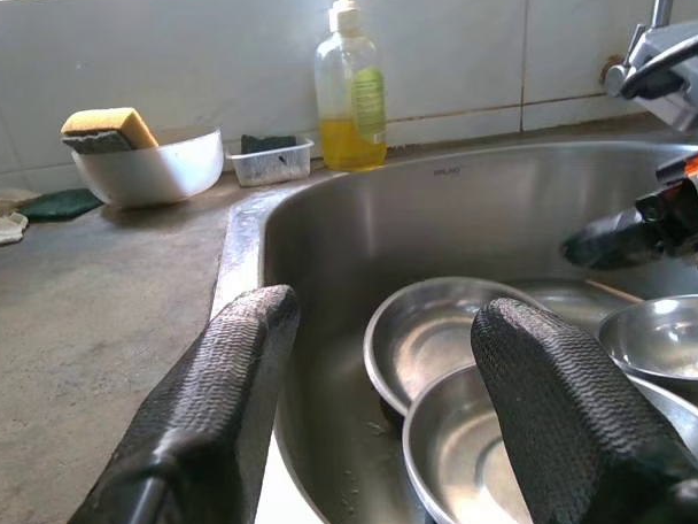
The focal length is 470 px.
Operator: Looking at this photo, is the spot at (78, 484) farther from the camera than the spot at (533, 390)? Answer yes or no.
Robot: yes
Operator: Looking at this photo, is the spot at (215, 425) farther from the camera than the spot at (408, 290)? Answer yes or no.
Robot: no
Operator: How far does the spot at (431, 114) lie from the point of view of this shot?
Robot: 54.7 centimetres
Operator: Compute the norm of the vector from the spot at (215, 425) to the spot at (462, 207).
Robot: 48.9 centimetres
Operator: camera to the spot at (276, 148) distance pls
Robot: 49.8 centimetres
